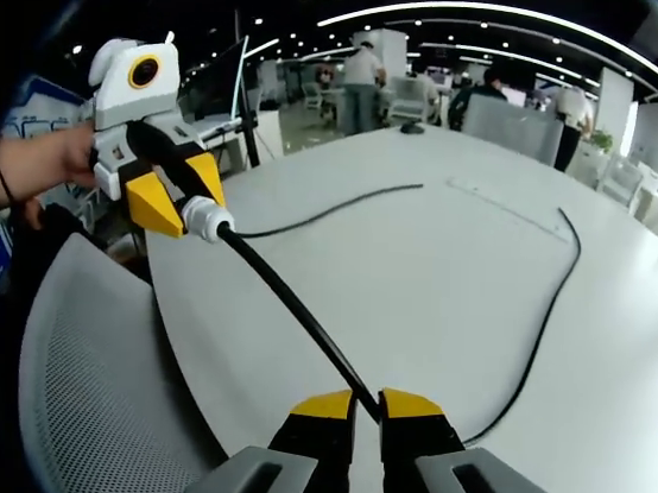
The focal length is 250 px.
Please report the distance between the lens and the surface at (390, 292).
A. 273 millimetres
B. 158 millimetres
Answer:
A. 273 millimetres
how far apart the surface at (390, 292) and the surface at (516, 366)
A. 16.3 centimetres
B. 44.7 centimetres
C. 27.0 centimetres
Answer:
A. 16.3 centimetres
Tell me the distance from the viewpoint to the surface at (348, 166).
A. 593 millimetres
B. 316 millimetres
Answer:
A. 593 millimetres
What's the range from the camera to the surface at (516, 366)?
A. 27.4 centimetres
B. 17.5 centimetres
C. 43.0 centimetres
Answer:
B. 17.5 centimetres
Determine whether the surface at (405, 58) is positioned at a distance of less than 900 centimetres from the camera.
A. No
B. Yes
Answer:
B. Yes
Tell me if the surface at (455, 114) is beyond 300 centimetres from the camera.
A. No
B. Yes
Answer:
A. No
